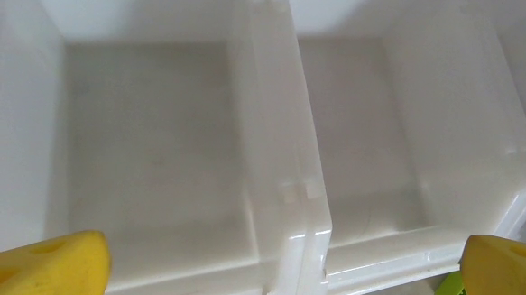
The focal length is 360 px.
Question: Which way, and how far, should the hand shift sideways to be centered on the white containers near 307,209? Give it in m. Answer in JSON. Positive means right.
Answer: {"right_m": 0.009}

Question: With 0.03 m more along my pointing direction, would I still be short of the white containers near 307,209? Answer in JSON.
Answer: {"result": true}

